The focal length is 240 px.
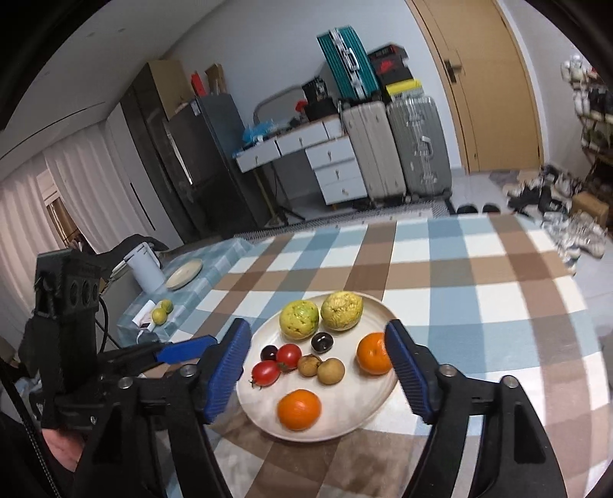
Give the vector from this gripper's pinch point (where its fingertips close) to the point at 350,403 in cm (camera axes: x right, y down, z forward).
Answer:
(3.3, 10.6, 8.0)

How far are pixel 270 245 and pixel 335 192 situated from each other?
1.381m

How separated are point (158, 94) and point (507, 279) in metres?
3.019

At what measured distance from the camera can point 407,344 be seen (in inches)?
3.60

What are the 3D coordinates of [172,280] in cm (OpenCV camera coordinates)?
(-64.7, 7.0, 91.0)

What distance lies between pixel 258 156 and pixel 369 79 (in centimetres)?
111.0

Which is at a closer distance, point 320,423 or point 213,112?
point 320,423

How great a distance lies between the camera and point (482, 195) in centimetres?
139.8

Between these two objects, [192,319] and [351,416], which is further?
[192,319]

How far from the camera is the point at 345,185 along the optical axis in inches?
70.61

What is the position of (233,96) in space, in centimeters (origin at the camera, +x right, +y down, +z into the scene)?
(-88.7, -178.9, 190.5)

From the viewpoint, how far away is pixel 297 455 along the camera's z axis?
0.577 feet

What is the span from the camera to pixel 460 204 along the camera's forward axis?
1408 mm

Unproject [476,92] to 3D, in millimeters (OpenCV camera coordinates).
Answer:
(1392, -1504, 1267)

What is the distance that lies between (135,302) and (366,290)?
4.044 feet

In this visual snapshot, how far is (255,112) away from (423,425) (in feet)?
8.424

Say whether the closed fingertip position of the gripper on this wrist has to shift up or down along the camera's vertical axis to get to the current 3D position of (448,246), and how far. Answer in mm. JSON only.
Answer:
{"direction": "up", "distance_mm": 67}

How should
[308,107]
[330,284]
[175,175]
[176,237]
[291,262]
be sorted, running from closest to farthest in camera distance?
[330,284], [291,262], [308,107], [175,175], [176,237]

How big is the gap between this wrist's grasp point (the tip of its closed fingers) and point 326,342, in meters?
0.150

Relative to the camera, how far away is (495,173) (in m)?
1.596

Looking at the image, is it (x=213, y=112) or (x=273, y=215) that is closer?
(x=213, y=112)

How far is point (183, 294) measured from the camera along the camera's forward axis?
0.797 m

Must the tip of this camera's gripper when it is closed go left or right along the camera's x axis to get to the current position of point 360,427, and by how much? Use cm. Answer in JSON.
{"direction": "right", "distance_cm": 4.0}

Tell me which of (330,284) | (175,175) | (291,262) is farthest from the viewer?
(175,175)

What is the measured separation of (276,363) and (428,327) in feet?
0.614

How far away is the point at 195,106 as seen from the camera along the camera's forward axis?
5.103 ft

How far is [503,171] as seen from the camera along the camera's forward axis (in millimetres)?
1568
